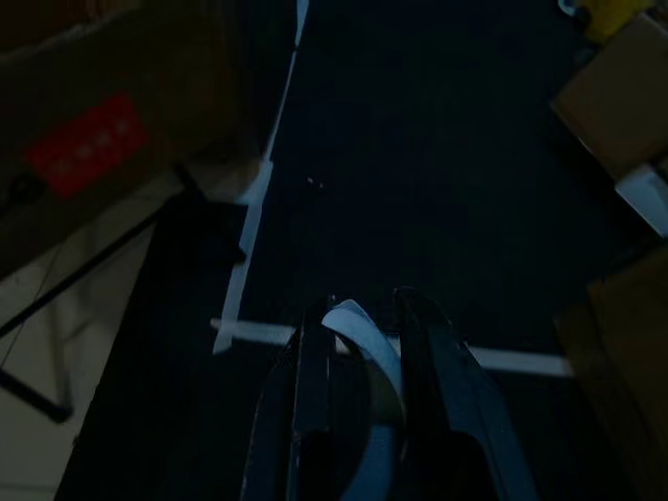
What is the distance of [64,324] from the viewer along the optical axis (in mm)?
757

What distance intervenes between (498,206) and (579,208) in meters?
0.184

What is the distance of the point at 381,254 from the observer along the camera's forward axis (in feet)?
2.778

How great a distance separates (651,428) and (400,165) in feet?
2.127

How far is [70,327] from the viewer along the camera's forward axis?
0.754m

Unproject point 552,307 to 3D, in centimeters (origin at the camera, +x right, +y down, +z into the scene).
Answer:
(41.5, 11.8, 80.5)

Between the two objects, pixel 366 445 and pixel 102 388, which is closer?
pixel 366 445

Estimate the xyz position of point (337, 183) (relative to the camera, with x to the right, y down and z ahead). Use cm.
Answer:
(0.8, -13.7, 93.7)

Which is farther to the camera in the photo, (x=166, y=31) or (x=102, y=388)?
(x=102, y=388)

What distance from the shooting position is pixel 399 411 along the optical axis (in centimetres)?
7.5

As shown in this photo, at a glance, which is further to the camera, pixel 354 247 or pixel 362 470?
pixel 354 247

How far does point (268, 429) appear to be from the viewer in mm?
65

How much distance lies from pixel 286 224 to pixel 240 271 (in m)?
0.137

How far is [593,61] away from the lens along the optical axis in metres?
0.908

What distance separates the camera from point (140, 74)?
0.357 metres

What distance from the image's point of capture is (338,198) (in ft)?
3.002

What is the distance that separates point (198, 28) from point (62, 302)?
0.626 metres

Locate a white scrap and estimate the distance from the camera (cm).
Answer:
(366, 344), 8.0 cm
